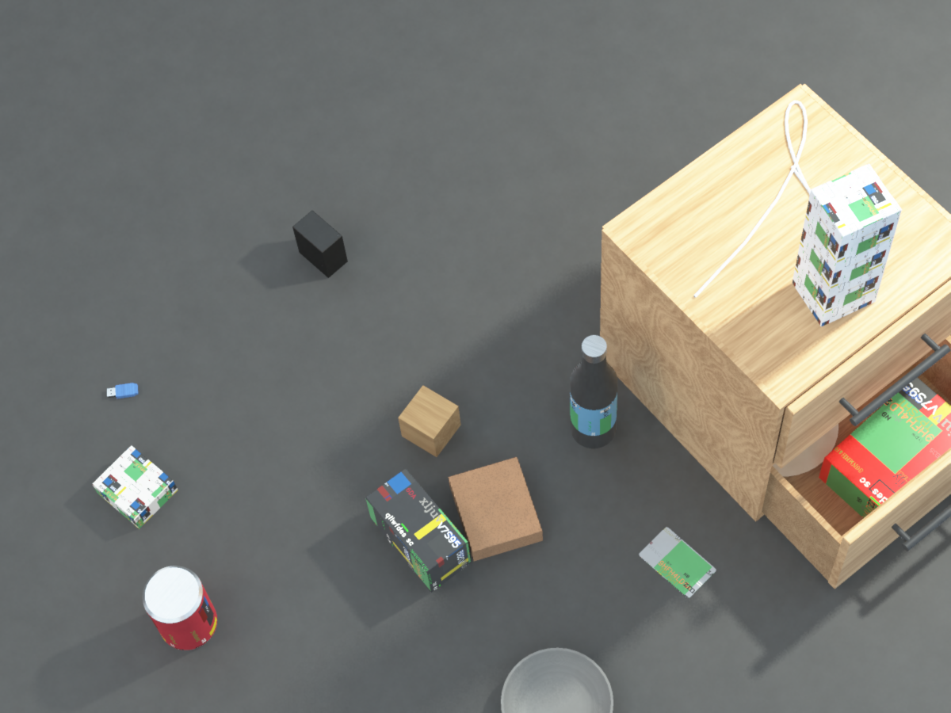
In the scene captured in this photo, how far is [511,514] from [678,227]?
435 millimetres

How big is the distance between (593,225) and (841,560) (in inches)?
24.51

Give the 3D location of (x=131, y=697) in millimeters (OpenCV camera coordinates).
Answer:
(-428, 425, 2287)

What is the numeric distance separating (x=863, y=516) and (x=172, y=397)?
92.7 centimetres

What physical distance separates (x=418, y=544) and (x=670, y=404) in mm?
372

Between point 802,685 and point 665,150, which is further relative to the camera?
point 665,150

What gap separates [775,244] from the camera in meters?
2.16

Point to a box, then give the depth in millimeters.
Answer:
(845, 244), 1952 millimeters

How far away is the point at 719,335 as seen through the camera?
211.1cm

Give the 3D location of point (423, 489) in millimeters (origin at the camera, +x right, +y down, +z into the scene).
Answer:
(-66, 169, 2317)

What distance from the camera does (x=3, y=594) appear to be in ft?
7.74

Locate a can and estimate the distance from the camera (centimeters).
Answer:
(180,608), 222.2 centimeters

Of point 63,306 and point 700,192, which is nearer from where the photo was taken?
point 700,192

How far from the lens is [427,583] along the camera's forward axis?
231.1 cm

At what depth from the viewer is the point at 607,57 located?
106.58 inches

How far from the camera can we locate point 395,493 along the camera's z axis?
231.7cm

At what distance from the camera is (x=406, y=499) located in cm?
231.2

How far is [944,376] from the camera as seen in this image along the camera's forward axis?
2380mm

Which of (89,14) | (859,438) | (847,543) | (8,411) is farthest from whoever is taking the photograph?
(89,14)
